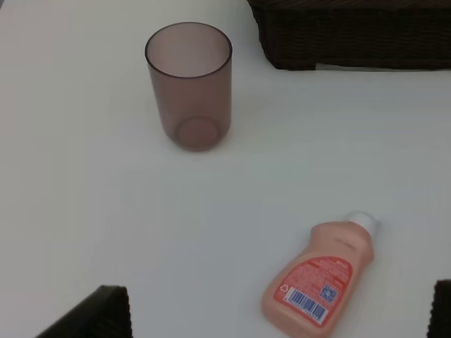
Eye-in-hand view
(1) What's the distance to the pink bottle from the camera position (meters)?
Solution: Around 0.36 m
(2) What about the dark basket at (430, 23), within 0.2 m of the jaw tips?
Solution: No
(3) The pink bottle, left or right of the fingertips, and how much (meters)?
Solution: Right 0.03 m
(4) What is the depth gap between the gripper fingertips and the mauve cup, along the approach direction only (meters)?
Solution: Around 0.34 m
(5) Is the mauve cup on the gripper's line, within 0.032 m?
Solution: No
